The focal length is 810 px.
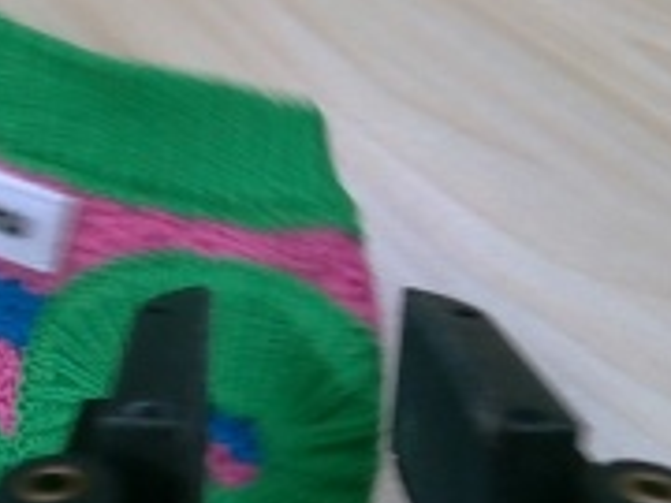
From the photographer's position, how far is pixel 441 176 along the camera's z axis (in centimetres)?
21.5

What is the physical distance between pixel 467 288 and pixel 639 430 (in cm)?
4.8

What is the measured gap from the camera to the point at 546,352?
7.41 inches

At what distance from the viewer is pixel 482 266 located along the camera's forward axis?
7.90 inches

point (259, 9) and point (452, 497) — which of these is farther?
point (259, 9)

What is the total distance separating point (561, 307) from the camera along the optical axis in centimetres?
19.3

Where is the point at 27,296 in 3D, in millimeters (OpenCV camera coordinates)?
(-67, 10, 169)

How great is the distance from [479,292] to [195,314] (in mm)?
113

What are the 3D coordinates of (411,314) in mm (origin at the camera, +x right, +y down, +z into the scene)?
(9, 8, 101)

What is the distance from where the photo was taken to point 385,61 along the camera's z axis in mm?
238

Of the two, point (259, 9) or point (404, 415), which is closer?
point (404, 415)

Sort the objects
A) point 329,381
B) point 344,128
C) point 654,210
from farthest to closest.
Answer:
point 344,128 → point 654,210 → point 329,381

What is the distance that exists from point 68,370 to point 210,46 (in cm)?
12.4

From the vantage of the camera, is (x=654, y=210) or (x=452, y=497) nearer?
(x=452, y=497)

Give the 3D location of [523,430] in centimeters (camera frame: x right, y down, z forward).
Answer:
(1.7, 1.6, 7.5)

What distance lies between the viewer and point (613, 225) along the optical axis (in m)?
0.203

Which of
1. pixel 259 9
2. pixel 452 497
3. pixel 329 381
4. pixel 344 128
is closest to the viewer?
pixel 452 497

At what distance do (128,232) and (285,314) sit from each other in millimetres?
38

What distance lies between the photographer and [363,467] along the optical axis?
0.152 metres

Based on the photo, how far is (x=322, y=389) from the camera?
15.7 centimetres

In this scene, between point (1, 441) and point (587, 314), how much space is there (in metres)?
0.133

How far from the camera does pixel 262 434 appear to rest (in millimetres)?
160
